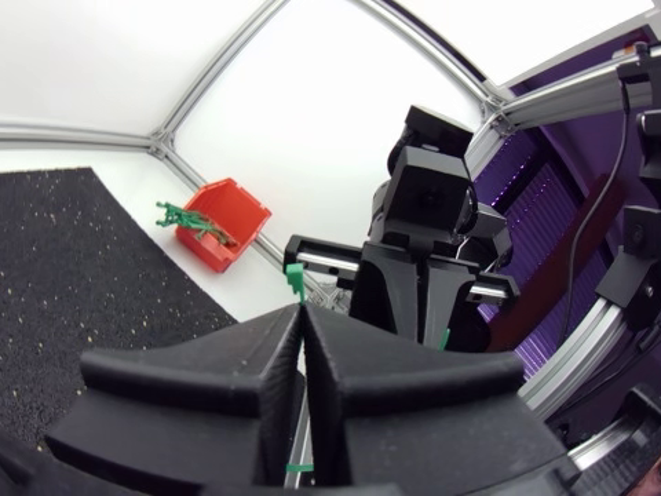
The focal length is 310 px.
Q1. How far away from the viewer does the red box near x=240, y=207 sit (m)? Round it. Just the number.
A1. 0.74

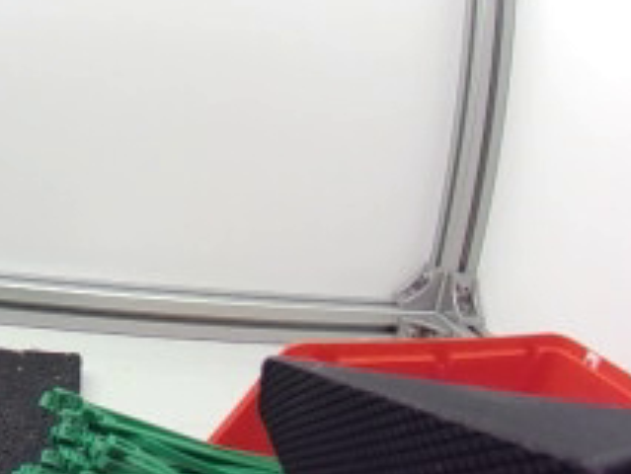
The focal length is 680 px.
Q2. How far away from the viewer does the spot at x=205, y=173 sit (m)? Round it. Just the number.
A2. 0.63

